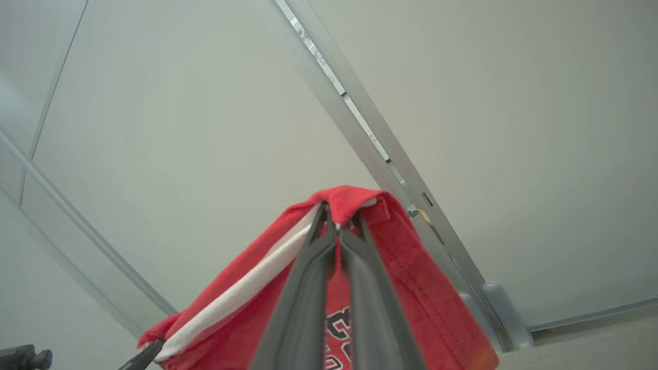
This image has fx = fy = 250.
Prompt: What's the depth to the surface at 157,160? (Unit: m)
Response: 0.674

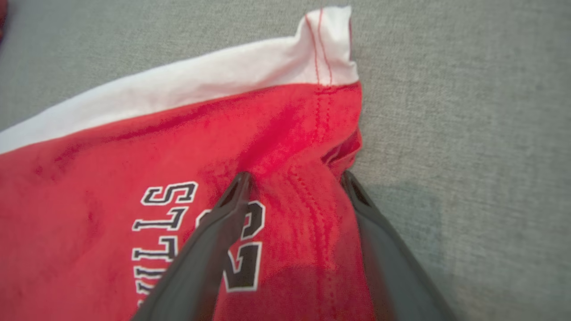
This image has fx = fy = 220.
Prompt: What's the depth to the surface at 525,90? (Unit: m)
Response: 0.084

